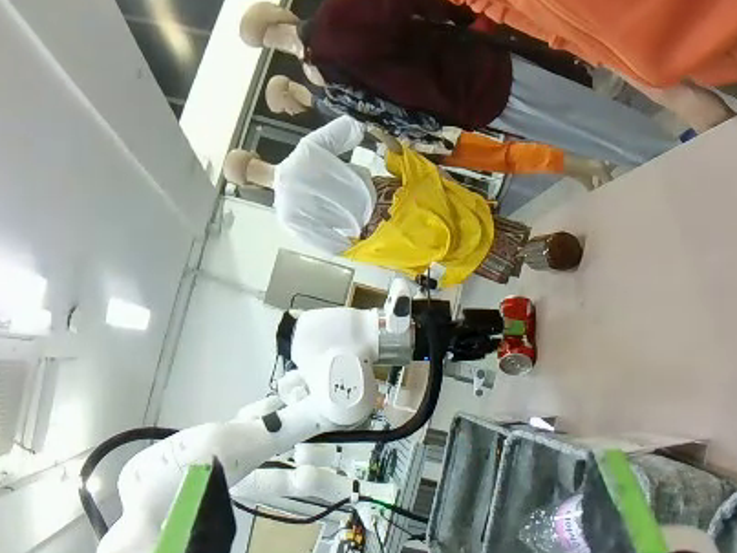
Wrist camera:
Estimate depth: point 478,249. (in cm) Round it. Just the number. 264
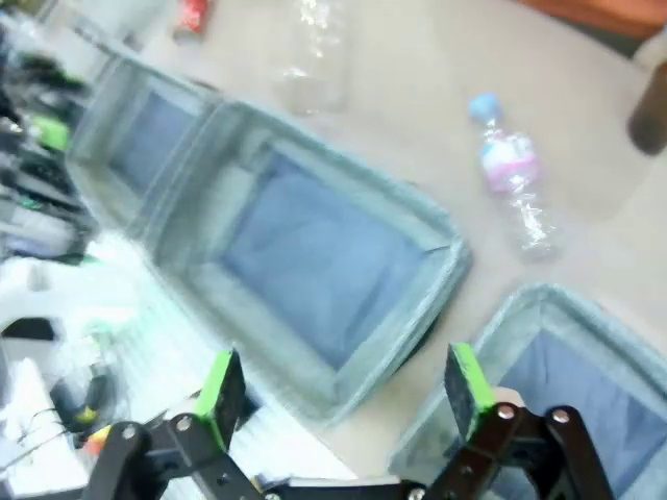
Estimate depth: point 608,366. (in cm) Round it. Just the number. 28
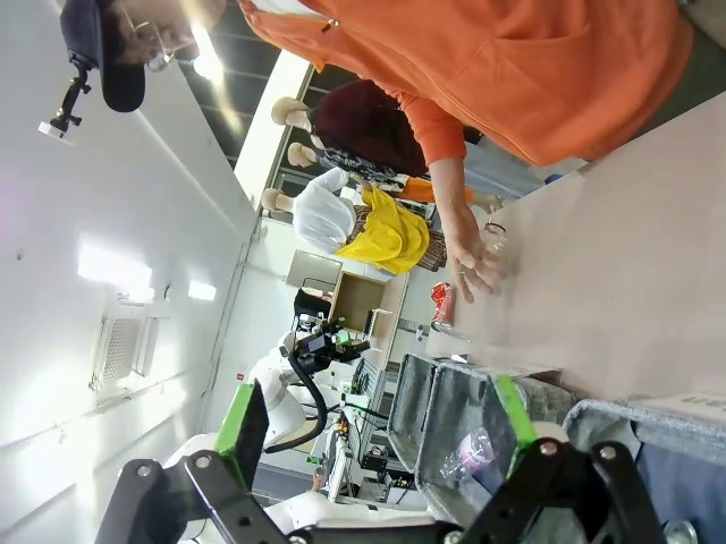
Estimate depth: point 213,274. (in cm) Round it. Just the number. 449
